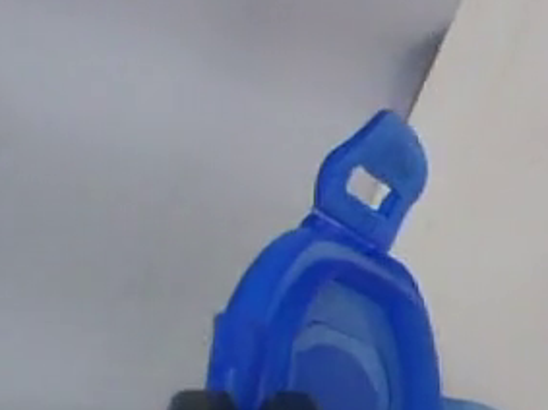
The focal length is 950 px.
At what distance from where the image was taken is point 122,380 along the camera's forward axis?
481mm

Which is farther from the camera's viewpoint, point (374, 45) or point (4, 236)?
point (374, 45)

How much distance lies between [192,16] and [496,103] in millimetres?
160

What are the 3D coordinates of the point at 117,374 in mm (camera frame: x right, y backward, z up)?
(-80, -478, -86)

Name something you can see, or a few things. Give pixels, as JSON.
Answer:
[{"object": "blue lid", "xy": [355, 341]}]

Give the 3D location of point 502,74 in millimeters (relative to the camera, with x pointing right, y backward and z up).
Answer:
(116, -490, 66)

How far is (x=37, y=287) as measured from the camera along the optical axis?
44.1 centimetres

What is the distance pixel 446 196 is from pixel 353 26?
0.101 metres

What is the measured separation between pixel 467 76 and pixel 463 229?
8.4cm

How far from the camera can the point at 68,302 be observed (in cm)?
45.2

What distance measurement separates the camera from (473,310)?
0.463 meters

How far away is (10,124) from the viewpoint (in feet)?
1.357

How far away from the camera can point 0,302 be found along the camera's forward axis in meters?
0.433

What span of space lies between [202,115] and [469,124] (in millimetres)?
140

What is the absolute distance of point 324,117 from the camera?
1.666 feet

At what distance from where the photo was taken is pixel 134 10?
0.431 metres
